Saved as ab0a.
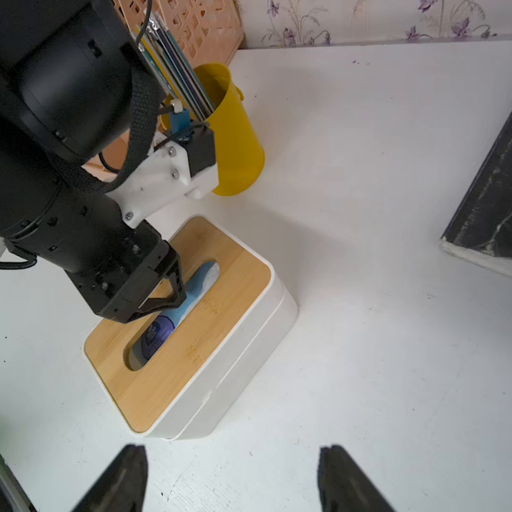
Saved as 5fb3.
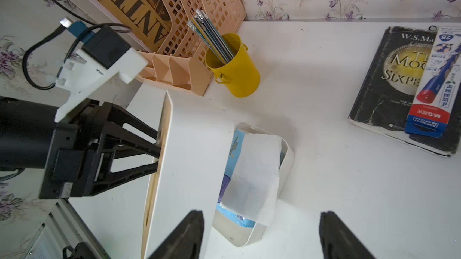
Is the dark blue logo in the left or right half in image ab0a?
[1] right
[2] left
2

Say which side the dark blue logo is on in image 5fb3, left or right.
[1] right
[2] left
1

